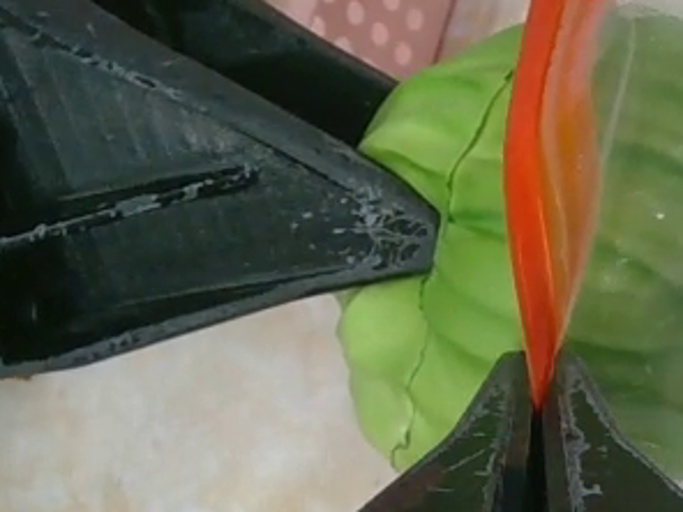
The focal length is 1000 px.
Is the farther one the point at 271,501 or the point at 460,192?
the point at 271,501

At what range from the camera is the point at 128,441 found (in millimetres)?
451

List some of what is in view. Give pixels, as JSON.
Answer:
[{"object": "orange-red zipper", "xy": [559, 91]}]

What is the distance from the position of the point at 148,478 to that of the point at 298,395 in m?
0.081

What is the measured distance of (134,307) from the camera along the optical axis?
0.190m

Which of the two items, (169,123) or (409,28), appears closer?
(169,123)

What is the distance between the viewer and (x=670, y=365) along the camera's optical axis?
153 mm

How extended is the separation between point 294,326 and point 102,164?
9.33 inches

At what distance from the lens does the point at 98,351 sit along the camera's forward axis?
7.33 inches

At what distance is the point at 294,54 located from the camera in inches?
7.80

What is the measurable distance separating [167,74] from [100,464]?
0.320 m

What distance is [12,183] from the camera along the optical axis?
0.608ft

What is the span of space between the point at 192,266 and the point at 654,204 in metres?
0.081

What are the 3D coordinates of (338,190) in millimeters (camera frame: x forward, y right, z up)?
(172, 0, 11)

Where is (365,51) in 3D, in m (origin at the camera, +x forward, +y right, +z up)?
(0.368, 0.010, 0.074)

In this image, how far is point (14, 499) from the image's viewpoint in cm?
48.5

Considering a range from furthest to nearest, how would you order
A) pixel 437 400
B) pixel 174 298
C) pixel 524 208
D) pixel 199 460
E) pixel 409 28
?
pixel 199 460 → pixel 409 28 → pixel 174 298 → pixel 437 400 → pixel 524 208

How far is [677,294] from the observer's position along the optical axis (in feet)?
0.503
